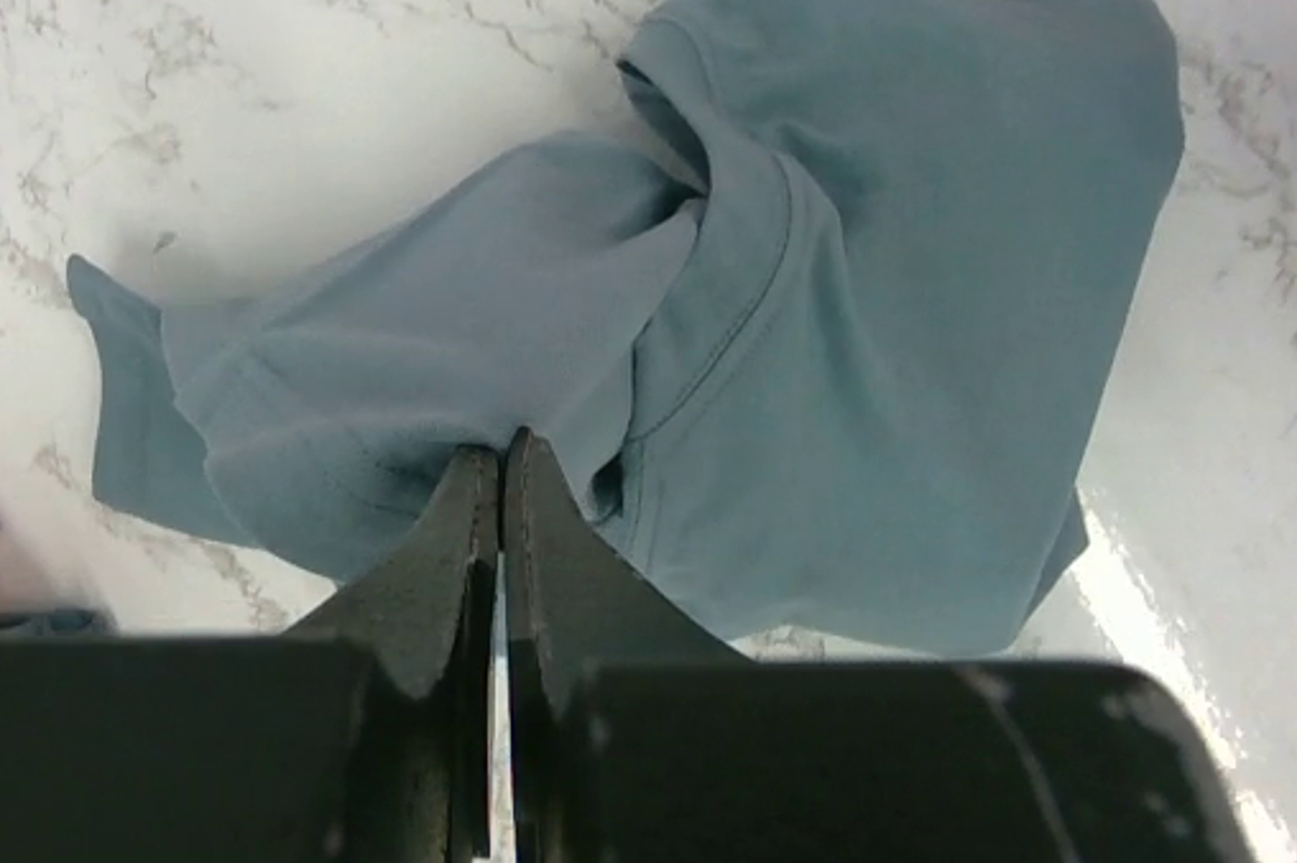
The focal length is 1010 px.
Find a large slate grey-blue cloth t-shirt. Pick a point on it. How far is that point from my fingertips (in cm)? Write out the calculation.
Where the fingertips would meet: at (503, 459), depth ~ 14.9 cm
Large slate grey-blue cloth t-shirt: at (810, 361), depth ~ 29.3 cm
Ahead = object depth - fingertip depth = 29.3 - 14.9 = 14.4 cm
Right of the fingertips ~ 8.8 cm
Down from the fingertips ~ -1.1 cm
Total distance = sqrt(ahead**2 + right**2 + down**2) = sqrt(14.4**2 + 8.8**2 + (-1.1)**2) = 16.9 cm
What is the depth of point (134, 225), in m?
0.446
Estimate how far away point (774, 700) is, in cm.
3.3
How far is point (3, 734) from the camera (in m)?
0.033
